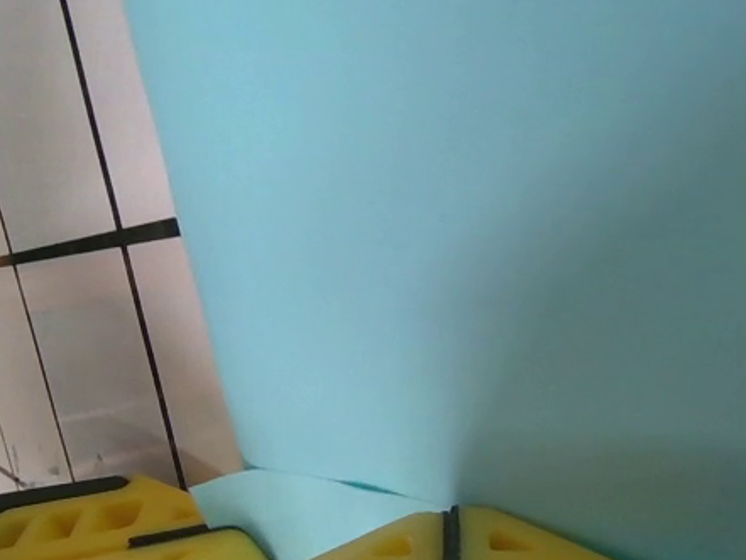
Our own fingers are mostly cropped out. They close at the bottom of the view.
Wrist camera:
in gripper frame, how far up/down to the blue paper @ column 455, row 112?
Up: 0.057 metres
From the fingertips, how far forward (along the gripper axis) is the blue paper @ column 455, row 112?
About 0.012 metres
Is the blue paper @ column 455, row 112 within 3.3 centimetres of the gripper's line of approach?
No
